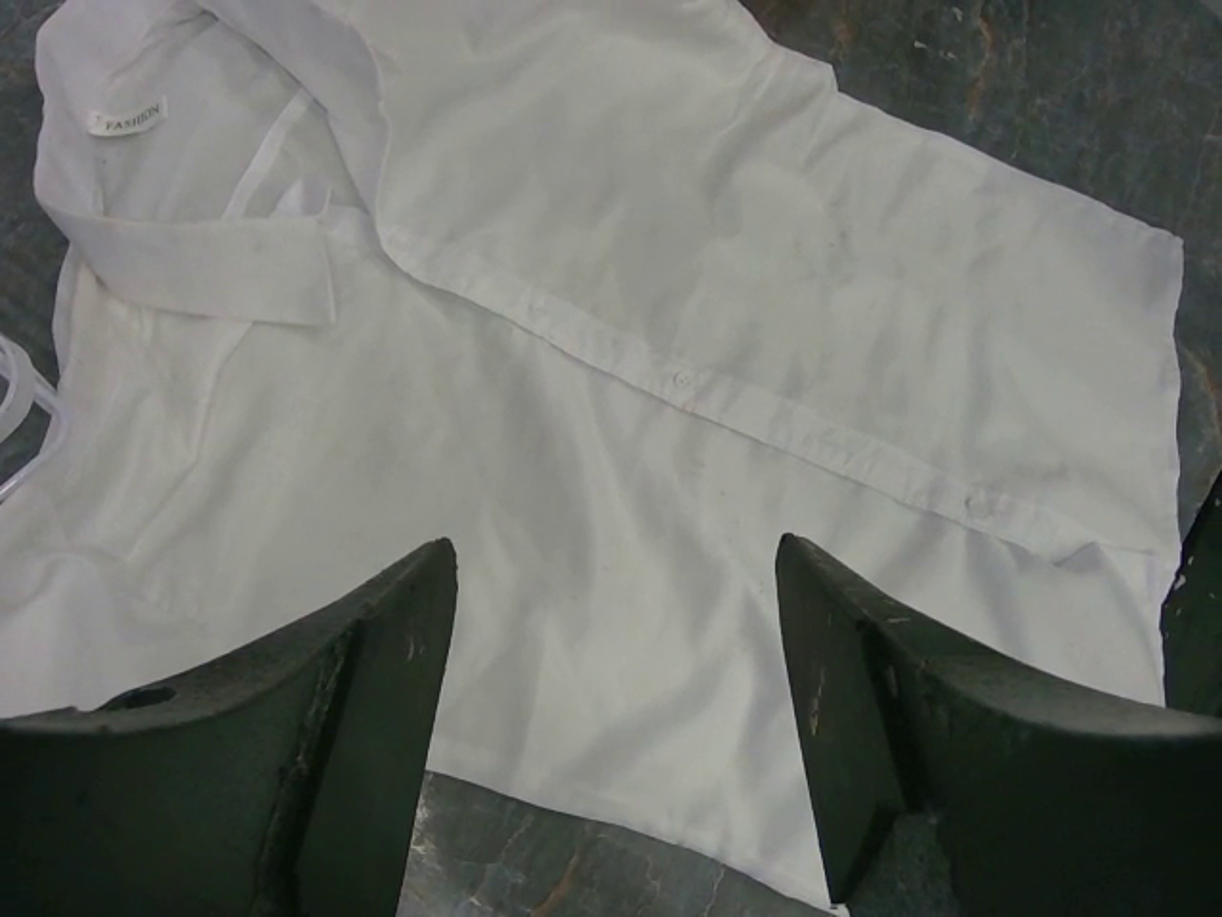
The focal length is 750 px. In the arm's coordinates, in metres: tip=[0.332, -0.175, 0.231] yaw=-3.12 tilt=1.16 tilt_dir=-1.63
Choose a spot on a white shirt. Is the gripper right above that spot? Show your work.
White shirt: pixel (566, 287)
Where the gripper would land: (539, 624)
Error right in the picture ≈ 0.009 m
Error up in the picture ≈ 0.174 m
Picture right, in the arm's axes = (cos(yaw), sin(yaw)) = (cos(-3.12), sin(-3.12)) = (-1.000, -0.022)
Picture up, in the arm's axes = (-sin(yaw), cos(yaw)) = (0.022, -1.000)
Move = error right × picture right + error up × picture up = 0.009 × (-1.000, -0.022) + 0.174 × (0.022, -1.000) = (-0.005, -0.174) m
Target = tip + move = (0.332, -0.175) + (-0.005, -0.174) = (0.327, -0.349) m
Length of the move = √((-0.005)² + (-0.174)²) = 0.174 m
Lined up (within 0.02 m)? 0.174 ≥ 0.02, so no
